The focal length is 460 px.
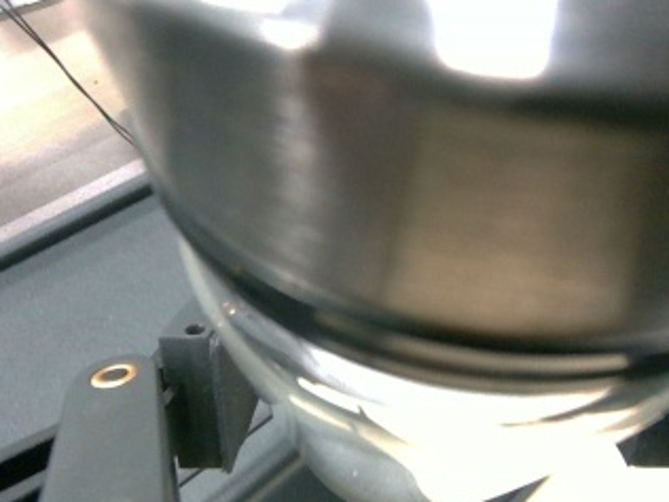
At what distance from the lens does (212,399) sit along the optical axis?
75 millimetres

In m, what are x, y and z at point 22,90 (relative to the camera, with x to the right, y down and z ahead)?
(-0.996, -0.515, 1.533)

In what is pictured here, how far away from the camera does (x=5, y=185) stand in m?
1.602

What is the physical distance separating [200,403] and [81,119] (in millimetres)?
1910

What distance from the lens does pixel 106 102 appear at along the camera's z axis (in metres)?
1.692

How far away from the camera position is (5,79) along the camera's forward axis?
1.488 m

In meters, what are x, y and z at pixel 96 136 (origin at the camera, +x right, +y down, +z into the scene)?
(-0.864, -0.417, 1.731)

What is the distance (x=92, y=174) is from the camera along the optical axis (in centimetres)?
161.1

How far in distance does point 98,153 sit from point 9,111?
0.892 ft

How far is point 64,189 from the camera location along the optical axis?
157.7 centimetres

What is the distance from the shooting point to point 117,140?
1.708m

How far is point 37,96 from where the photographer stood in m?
1.567

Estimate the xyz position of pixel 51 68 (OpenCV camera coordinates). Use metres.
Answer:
(-0.913, -0.591, 1.546)

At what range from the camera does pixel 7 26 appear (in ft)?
4.652
